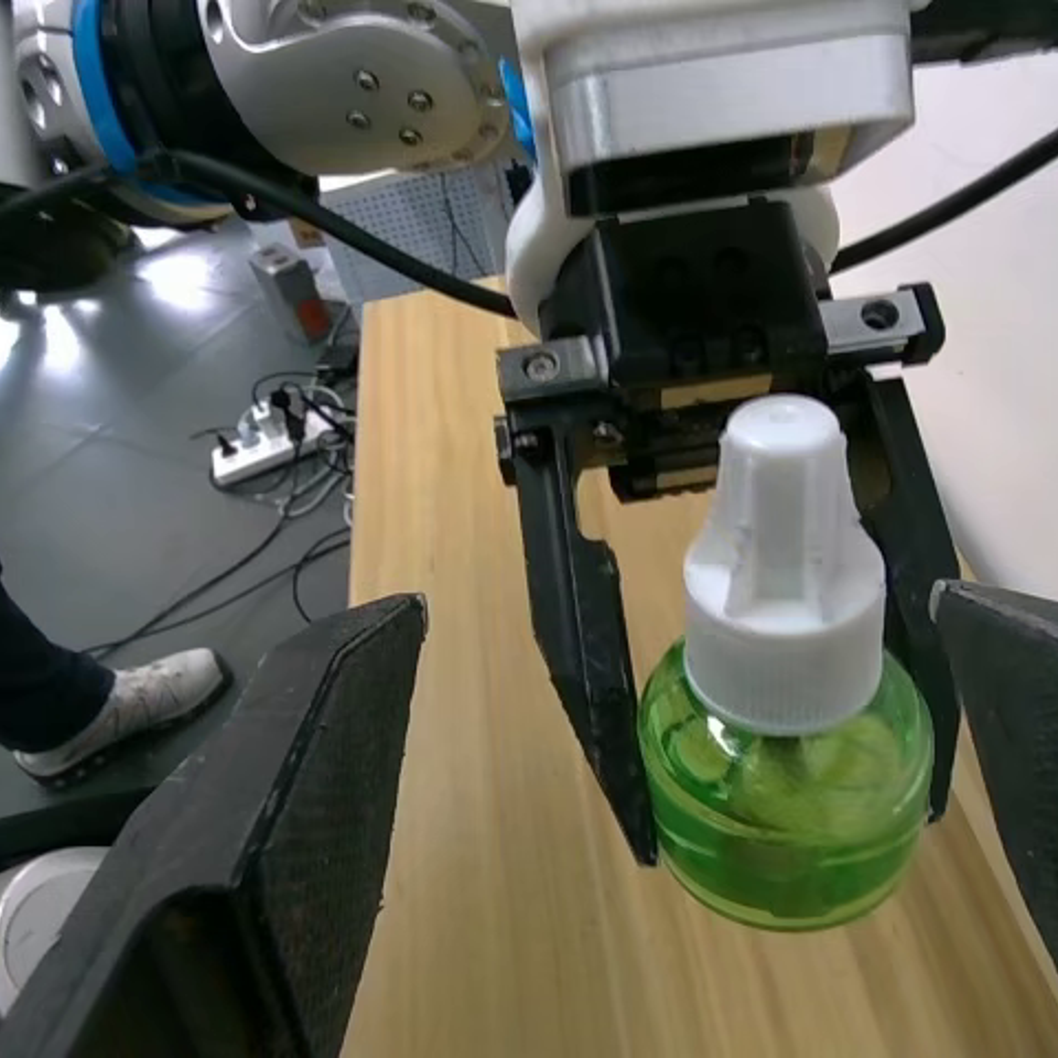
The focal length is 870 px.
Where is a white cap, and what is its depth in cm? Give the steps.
Location: (783, 571)
Edges: (780, 395), (788, 732)
Apparent size = sqrt((788 - 780)^2 + (732 - 395)^2) = 337 px
True size ≈ 4.2 cm
Distance = focal length * true size / apparent size = 870 * 4.2 / 337 = 10.8 cm
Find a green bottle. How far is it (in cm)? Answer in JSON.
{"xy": [783, 728], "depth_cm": 11.0}
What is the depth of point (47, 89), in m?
0.196
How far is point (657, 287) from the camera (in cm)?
13.6
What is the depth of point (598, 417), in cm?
15.0
